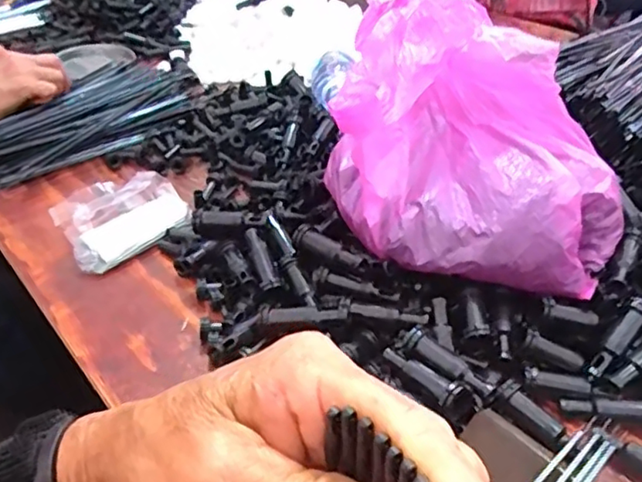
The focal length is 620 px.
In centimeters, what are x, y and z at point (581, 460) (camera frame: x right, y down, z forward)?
(15.0, 12.7, 36.5)

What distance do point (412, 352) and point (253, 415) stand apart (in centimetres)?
26.3

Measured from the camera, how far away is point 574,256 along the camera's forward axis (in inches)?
17.72

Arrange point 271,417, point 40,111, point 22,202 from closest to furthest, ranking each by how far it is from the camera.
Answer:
point 271,417
point 22,202
point 40,111

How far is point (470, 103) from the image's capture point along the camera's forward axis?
507 millimetres

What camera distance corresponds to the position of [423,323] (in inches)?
17.79

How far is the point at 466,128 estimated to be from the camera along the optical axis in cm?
50.6

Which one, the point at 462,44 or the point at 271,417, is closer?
the point at 271,417

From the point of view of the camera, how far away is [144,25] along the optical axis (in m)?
1.008

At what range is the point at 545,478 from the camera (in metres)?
0.360

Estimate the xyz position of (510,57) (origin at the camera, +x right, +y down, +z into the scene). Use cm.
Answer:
(14.5, -14.1, 48.3)

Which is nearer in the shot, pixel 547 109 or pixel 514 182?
pixel 514 182

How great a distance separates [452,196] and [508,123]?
0.312 feet

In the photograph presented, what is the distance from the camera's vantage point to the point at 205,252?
53.5 centimetres

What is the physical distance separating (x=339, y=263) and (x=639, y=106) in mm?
349

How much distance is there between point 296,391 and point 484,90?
39.0 centimetres

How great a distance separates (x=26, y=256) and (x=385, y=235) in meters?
0.349

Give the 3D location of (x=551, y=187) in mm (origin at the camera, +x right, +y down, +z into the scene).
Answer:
(163, -38, 448)

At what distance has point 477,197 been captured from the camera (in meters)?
0.460

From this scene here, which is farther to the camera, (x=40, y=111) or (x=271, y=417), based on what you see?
(x=40, y=111)

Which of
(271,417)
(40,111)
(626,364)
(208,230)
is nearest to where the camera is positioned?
(271,417)

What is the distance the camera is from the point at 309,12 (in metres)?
1.058

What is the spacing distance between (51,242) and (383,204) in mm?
335
